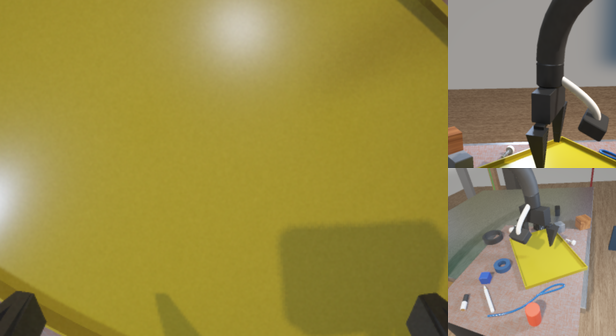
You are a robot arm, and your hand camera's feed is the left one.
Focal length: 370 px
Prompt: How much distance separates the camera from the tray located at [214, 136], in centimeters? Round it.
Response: It's about 12 centimeters away.

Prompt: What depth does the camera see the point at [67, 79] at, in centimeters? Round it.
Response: Its depth is about 12 centimeters.

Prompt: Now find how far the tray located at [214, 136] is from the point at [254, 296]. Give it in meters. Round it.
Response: Roughly 0.08 meters in a straight line.

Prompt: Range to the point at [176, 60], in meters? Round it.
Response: 0.11 meters or so.

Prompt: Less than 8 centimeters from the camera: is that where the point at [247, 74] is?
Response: No.

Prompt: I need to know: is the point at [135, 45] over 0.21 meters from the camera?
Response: No.

